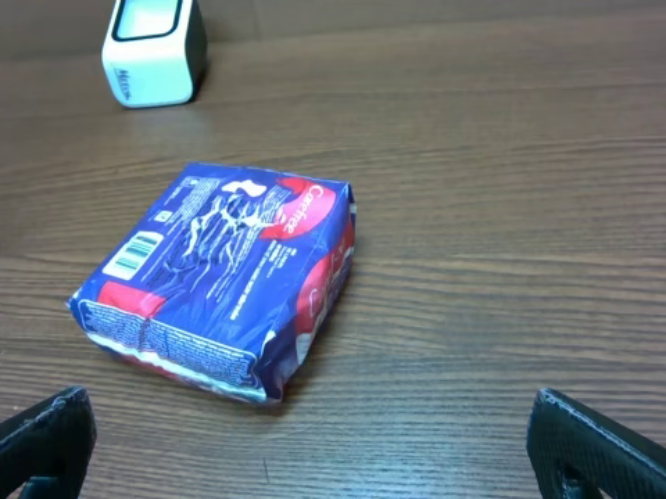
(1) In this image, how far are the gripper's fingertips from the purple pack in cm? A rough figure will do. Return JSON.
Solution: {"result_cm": 13}
